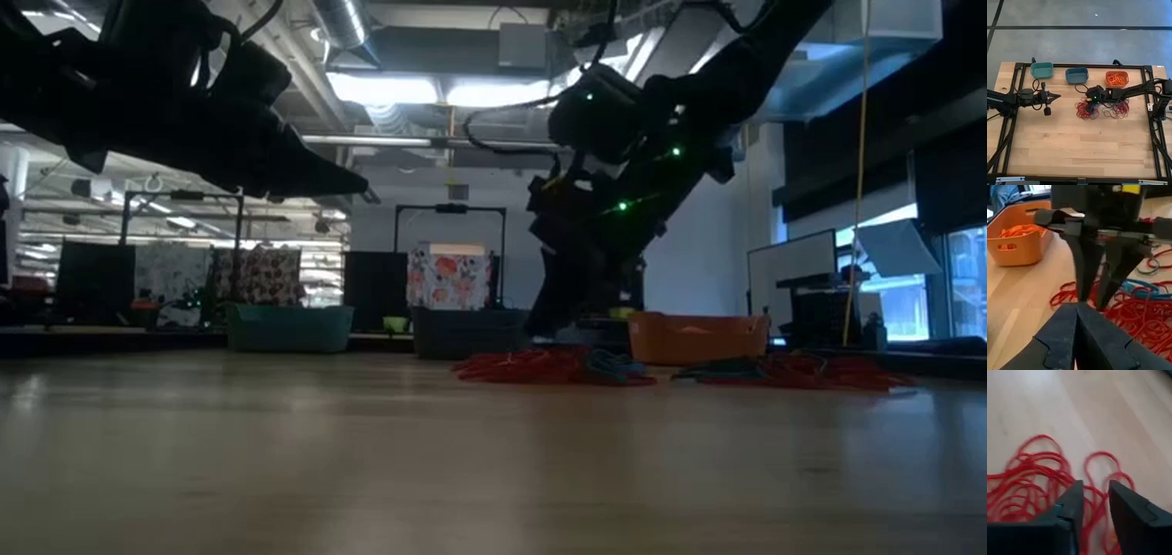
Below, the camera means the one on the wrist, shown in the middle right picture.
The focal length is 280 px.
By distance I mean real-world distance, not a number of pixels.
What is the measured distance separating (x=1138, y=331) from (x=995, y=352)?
158 mm

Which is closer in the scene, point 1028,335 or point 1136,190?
point 1136,190

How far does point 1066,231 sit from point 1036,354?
0.766 feet

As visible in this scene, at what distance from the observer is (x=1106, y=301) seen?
29.3 cm

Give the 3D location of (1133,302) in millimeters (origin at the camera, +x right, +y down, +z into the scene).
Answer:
(61, 28, 333)

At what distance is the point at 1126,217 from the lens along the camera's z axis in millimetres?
266

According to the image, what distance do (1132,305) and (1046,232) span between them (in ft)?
0.707

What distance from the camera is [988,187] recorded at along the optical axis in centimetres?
204.5

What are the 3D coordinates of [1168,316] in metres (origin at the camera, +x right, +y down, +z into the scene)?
(0.094, 0.041, 0.318)

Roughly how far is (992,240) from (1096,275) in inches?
8.68

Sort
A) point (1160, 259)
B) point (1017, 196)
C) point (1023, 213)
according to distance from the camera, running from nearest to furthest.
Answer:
point (1160, 259) < point (1023, 213) < point (1017, 196)

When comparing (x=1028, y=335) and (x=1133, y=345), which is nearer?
(x=1133, y=345)

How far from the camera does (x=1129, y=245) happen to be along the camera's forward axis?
279 mm

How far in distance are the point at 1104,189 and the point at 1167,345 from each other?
15.9cm

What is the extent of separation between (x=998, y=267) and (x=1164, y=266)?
0.878ft

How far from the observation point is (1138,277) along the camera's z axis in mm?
393

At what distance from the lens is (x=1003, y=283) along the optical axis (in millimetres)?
433

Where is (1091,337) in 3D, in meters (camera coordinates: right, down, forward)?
(0.003, 0.016, 0.078)

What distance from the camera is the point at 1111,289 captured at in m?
0.290

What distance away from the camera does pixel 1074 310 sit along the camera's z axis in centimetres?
9.6

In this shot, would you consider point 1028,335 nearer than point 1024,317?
Yes

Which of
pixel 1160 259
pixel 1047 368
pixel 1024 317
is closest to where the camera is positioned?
pixel 1047 368

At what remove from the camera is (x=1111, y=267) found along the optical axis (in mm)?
287
